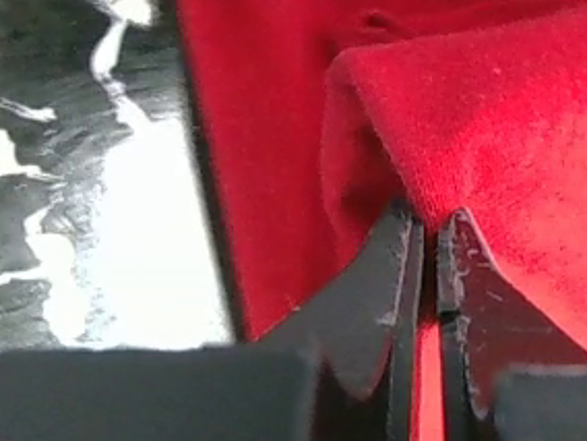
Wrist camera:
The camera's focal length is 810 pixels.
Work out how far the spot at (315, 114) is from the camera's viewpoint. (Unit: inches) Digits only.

7.9

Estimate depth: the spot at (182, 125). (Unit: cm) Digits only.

21.2

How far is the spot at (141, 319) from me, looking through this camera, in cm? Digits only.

22.7

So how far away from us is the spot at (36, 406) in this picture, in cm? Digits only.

3.6

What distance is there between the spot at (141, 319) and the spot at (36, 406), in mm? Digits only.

194

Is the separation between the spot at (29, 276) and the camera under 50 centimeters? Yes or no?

yes

